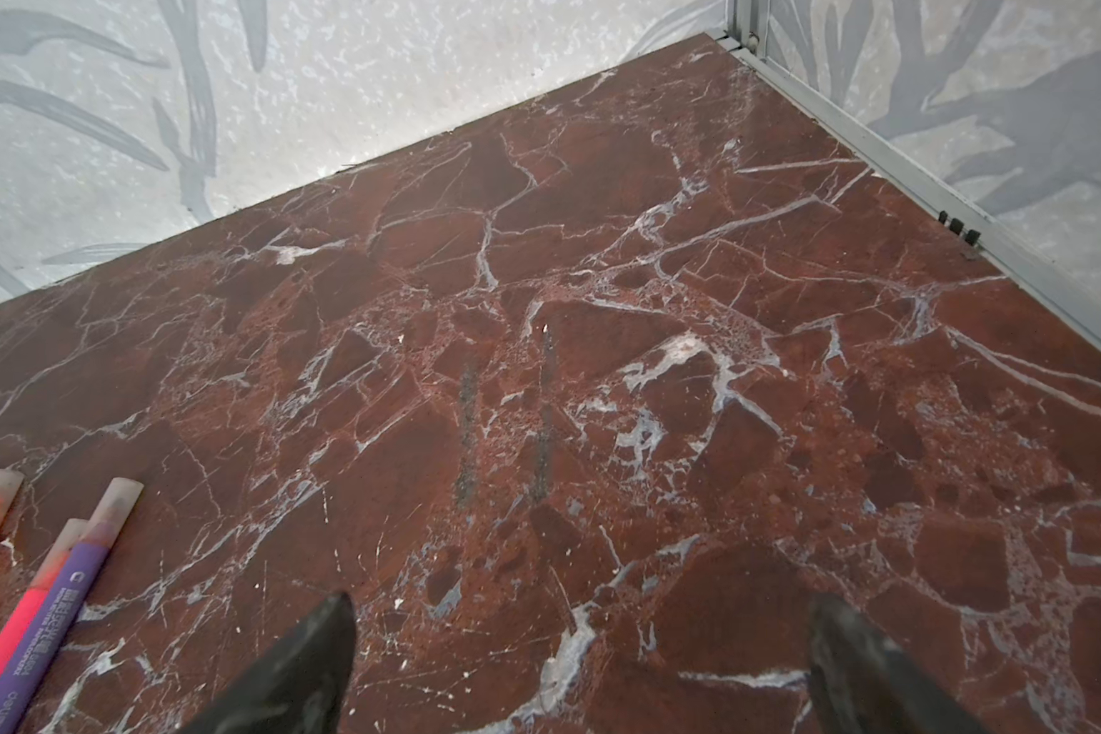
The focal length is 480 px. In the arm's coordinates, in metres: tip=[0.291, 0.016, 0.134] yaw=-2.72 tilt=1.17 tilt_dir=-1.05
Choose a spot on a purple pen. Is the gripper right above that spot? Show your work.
Purple pen: at (114, 509)
Going straight down, the gripper lands at: (644, 689)
Gap right in the picture ≈ -0.302 m
Gap up in the picture ≈ 0.091 m
Picture right, in the arm's axes = (cos(yaw), sin(yaw)) = (cos(-2.72), sin(-2.72)) = (-0.912, -0.409)
Picture up, in the arm's axes = (-sin(yaw), cos(yaw)) = (0.409, -0.912)
Move = gap right × picture right + gap up × picture up = -0.302 × (-0.912, -0.409) + 0.091 × (0.409, -0.912) = (0.313, 0.041) m
Target = tip + move = (0.291, 0.016) + (0.313, 0.041) = (0.604, 0.057) m
Length of the move = √(0.313² + 0.041²) = 0.316 m
Lined up (within 0.02 m)? 0.316 ≥ 0.02, so no
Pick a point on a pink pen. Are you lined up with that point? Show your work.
Pink pen: at (28, 607)
Going straight down, the gripper lands at: (644, 689)
Gap right in the picture ≈ -0.321 m
Gap up in the picture ≈ 0.042 m
Picture right, in the arm's axes = (cos(yaw), sin(yaw)) = (cos(-2.72), sin(-2.72)) = (-0.912, -0.409)
Picture up, in the arm's axes = (-sin(yaw), cos(yaw)) = (0.409, -0.912)
Move = gap right × picture right + gap up × picture up = -0.321 × (-0.912, -0.409) + 0.042 × (0.409, -0.912) = (0.310, 0.093) m
Target = tip + move = (0.291, 0.016) + (0.310, 0.093) = (0.601, 0.109) m
Length of the move = √(0.310² + 0.093²) = 0.324 m
Lined up (within 0.02 m)? 0.324 ≥ 0.02, so no
